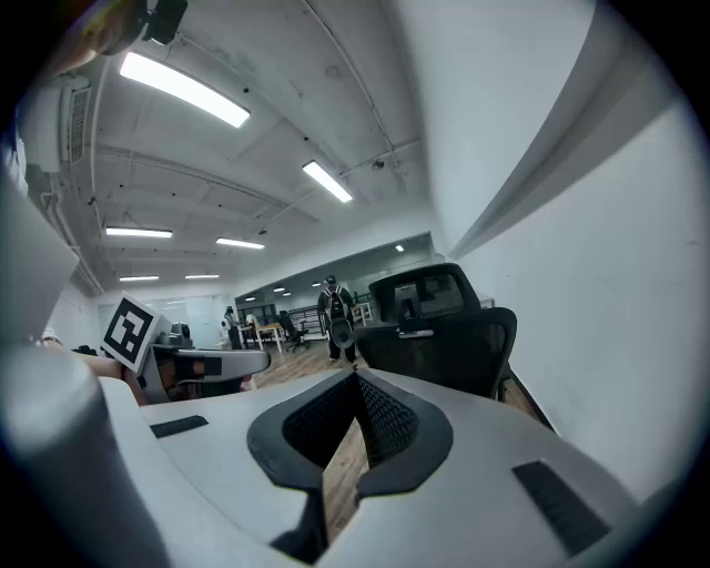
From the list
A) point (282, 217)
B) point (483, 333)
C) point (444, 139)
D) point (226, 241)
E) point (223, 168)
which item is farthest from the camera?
point (282, 217)

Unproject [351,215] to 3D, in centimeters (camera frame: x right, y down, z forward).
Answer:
(-14.9, -173.5, 414.6)

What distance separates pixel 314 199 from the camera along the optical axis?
3447mm

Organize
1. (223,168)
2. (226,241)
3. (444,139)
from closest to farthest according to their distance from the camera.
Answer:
1. (444,139)
2. (223,168)
3. (226,241)

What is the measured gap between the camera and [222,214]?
3074 mm

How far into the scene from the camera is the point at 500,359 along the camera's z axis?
34.6cm

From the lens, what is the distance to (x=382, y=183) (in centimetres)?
321.8

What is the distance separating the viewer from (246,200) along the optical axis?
9.648 feet

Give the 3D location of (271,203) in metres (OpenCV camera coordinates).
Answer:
(-1.770, -1.643, 3.057)

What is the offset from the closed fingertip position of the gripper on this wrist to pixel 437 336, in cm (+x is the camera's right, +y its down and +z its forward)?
(21.5, 8.6, 29.0)

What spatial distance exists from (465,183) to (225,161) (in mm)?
3017

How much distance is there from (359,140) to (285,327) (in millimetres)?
4078

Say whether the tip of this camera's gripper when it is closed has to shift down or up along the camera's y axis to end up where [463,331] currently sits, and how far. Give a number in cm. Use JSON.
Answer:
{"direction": "down", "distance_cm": 6.7}

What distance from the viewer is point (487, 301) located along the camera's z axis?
1.480 m

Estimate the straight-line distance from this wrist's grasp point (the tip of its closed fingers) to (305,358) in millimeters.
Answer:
3625

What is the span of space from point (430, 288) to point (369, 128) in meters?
2.552

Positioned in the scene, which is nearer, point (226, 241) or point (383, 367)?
point (383, 367)

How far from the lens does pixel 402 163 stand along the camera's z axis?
246.1cm

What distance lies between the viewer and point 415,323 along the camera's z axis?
38.3 centimetres

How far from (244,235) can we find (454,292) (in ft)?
18.223

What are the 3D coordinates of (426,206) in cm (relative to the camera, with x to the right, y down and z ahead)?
(156.6, -171.1, 342.1)

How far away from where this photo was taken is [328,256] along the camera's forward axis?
442.7 cm

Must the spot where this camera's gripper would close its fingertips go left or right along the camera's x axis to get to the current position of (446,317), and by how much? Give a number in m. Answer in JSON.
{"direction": "right", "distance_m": 0.228}

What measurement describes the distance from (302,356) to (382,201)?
4.056 metres

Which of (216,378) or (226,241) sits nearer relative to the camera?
(216,378)

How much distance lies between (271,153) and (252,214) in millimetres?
2047

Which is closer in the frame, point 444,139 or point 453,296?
point 453,296
